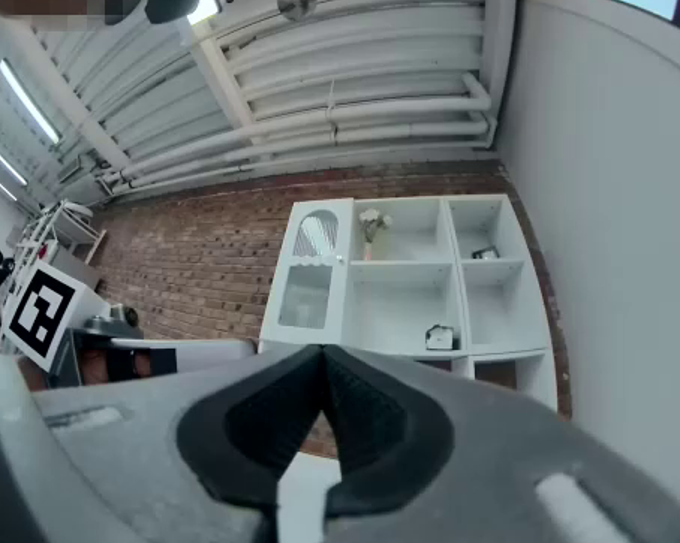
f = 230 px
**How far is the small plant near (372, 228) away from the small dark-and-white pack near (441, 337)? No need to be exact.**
55 centimeters

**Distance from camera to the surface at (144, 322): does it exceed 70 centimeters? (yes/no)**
yes

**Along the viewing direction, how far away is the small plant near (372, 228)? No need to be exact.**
102 centimeters

